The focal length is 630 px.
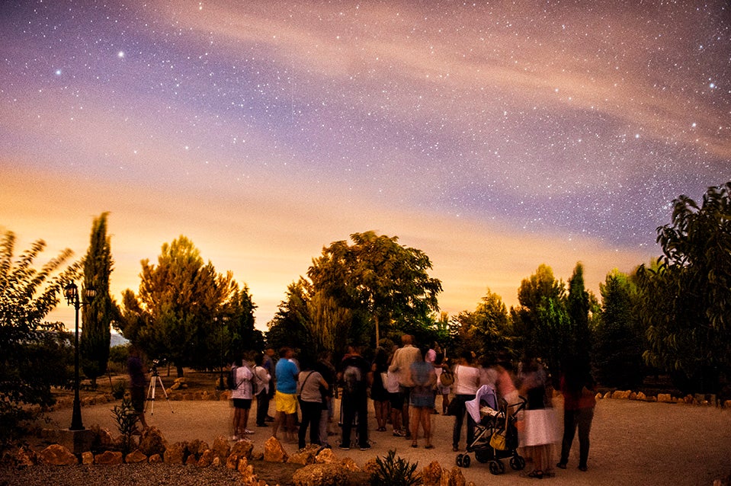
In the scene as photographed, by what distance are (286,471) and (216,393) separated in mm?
15161

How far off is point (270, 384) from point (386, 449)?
13.6 feet

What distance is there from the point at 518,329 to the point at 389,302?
15.4m

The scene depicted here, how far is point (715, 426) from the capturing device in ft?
54.2

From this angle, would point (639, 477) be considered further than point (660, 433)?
No

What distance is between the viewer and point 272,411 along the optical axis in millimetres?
20656

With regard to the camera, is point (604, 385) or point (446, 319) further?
point (446, 319)

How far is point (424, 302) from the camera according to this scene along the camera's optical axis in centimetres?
4350

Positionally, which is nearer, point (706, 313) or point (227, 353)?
point (706, 313)

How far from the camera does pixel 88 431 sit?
12.7 meters

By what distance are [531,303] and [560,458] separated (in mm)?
49290

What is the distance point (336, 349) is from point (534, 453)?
26011mm

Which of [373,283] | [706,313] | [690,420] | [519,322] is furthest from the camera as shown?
[519,322]

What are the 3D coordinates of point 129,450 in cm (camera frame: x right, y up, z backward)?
(-451, -398, -1199)

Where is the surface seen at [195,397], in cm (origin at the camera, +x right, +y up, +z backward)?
(-662, -601, -2438)

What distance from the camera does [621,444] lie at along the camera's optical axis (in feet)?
44.1

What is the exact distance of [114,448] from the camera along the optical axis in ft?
40.4

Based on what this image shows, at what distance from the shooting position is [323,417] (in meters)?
12.5

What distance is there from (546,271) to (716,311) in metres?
53.5

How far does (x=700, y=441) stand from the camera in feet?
45.9

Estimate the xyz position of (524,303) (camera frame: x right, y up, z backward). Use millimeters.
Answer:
(15445, -5875, -60656)

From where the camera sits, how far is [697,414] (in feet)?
62.3

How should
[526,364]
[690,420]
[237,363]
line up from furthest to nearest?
[690,420] → [237,363] → [526,364]
